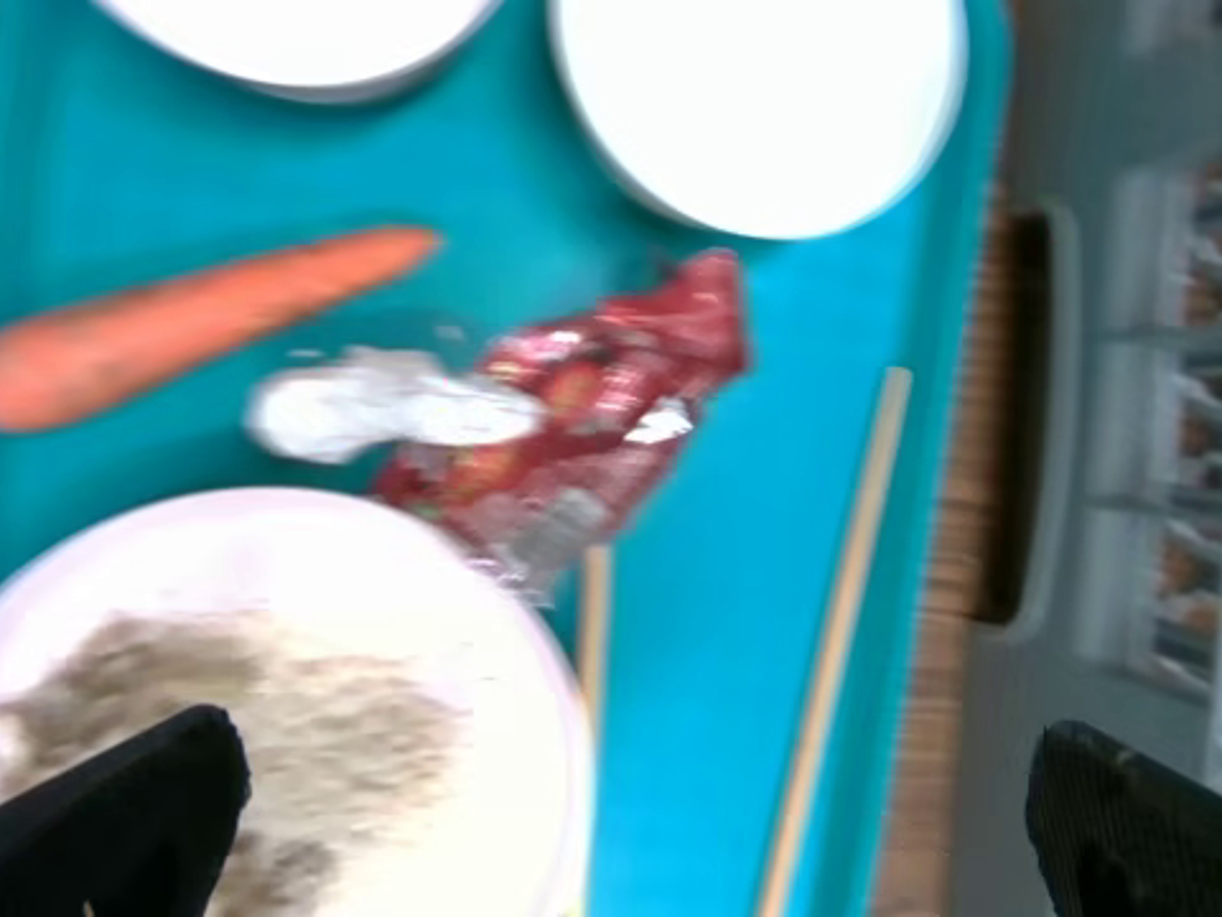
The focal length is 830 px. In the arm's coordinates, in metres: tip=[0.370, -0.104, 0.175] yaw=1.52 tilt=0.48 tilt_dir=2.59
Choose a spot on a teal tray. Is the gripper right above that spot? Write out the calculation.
Teal tray: at (154, 174)
Spot straight below the gripper: (513, 562)
Gap right in the image ~ -0.101 m
Gap up in the image ~ 0.111 m
Image right, in the arm's axes = (cos(yaw), sin(yaw)) = (cos(1.52), sin(1.52)) = (0.051, 0.999)
Image up, in the arm's axes = (-sin(yaw), cos(yaw)) = (-0.999, 0.051)
Move = gap right * image right + gap up * image up = -0.101 * (0.051, 0.999) + 0.111 * (-0.999, 0.051) = (-0.116, -0.095) m
Goal = tip + move = (0.370, -0.104) + (-0.116, -0.095) = (0.254, -0.199) m
Distance to move = sqrt((-0.116)**2 + (-0.095)**2) = 0.150 m
Lined up (within 0.02 m)? 0.150 >= 0.02, so no
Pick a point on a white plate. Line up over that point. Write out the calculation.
White plate: at (770, 105)
Spot straight below the gripper: (513, 562)
Gap right in the image ~ 0.071 m
Gap up in the image ~ 0.129 m
Image right, in the arm's axes = (cos(yaw), sin(yaw)) = (cos(1.52), sin(1.52)) = (0.051, 0.999)
Image up, in the arm's axes = (-sin(yaw), cos(yaw)) = (-0.999, 0.051)
Move = gap right * image right + gap up * image up = 0.071 * (0.051, 0.999) + 0.129 * (-0.999, 0.051) = (-0.125, 0.078) m
Goal = tip + move = (0.370, -0.104) + (-0.125, 0.078) = (0.245, -0.026) m
Distance to move = sqrt((-0.125)**2 + 0.078**2) = 0.147 m
Lined up before moving (within 0.02 m)? 0.147 >= 0.02, so no
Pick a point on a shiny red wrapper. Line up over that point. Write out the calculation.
Shiny red wrapper: at (627, 365)
Spot straight below the gripper: (513, 562)
Gap right in the image ~ 0.035 m
Gap up in the image ~ 0.057 m
Image right, in the arm's axes = (cos(yaw), sin(yaw)) = (cos(1.52), sin(1.52)) = (0.051, 0.999)
Image up, in the arm's axes = (-sin(yaw), cos(yaw)) = (-0.999, 0.051)
Move = gap right * image right + gap up * image up = 0.035 * (0.051, 0.999) + 0.057 * (-0.999, 0.051) = (-0.055, 0.038) m
Goal = tip + move = (0.370, -0.104) + (-0.055, 0.038) = (0.315, -0.066) m
Distance to move = sqrt((-0.055)**2 + 0.038**2) = 0.067 m
Lined up before moving (within 0.02 m)? 0.067 >= 0.02, so no
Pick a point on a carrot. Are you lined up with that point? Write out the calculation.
Carrot: at (103, 347)
Spot straight below the gripper: (513, 562)
Gap right in the image ~ -0.106 m
Gap up in the image ~ 0.059 m
Image right, in the arm's axes = (cos(yaw), sin(yaw)) = (cos(1.52), sin(1.52)) = (0.051, 0.999)
Image up, in the arm's axes = (-sin(yaw), cos(yaw)) = (-0.999, 0.051)
Move = gap right * image right + gap up * image up = -0.106 * (0.051, 0.999) + 0.059 * (-0.999, 0.051) = (-0.064, -0.103) m
Goal = tip + move = (0.370, -0.104) + (-0.064, -0.103) = (0.306, -0.207) m
Distance to move = sqrt((-0.064)**2 + (-0.103)**2) = 0.121 m
Lined up (within 0.02 m)? 0.121 >= 0.02, so no
